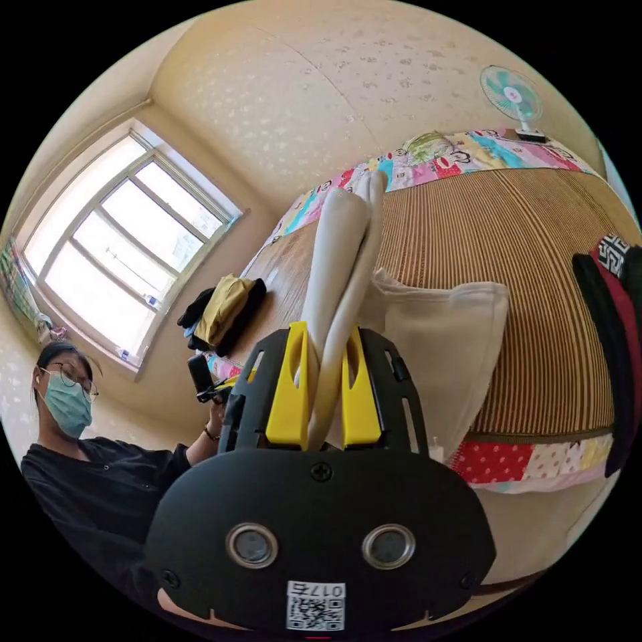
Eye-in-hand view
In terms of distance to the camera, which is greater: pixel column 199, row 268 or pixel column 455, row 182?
pixel column 199, row 268
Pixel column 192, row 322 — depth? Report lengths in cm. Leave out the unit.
99.8
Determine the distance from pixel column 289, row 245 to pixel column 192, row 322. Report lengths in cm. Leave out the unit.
78.4
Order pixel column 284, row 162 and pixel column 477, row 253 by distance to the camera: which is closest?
pixel column 477, row 253
